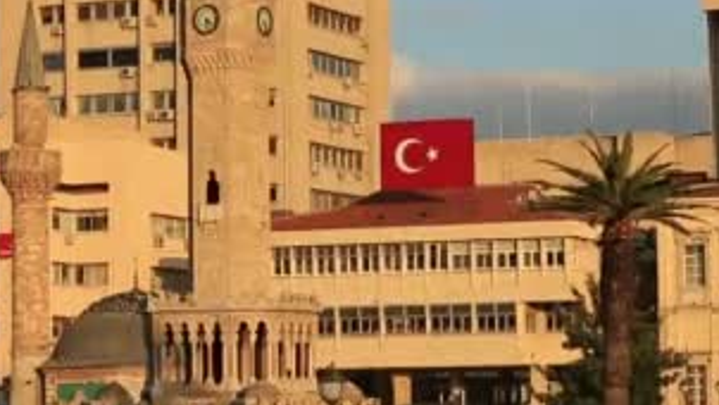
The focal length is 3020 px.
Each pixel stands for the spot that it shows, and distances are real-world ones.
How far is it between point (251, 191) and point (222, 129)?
5.78 ft

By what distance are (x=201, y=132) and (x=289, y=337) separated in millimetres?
6048

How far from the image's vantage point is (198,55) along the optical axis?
78612 millimetres

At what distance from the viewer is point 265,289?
76.6 m

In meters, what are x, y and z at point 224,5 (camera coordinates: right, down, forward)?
(-3.48, -5.08, 78.19)

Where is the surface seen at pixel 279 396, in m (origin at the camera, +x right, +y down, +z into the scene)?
(-1.93, 4.70, 73.06)

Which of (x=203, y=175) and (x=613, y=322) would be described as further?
(x=203, y=175)

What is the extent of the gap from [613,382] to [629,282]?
2.35m

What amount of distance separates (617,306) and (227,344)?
14.1 metres

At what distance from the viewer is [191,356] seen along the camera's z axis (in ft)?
248

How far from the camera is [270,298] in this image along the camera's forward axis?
7609 centimetres

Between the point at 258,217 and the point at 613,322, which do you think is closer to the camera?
the point at 613,322

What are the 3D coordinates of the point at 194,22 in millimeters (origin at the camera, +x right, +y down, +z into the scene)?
(-4313, -4684, 78811)

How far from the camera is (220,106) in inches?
3082

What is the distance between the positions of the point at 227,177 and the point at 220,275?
2.73 metres

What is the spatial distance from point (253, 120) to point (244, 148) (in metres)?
0.94

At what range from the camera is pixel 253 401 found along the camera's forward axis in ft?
238

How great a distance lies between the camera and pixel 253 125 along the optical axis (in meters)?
78.6

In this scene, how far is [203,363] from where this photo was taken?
75251 mm

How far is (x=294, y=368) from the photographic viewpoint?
7651 cm
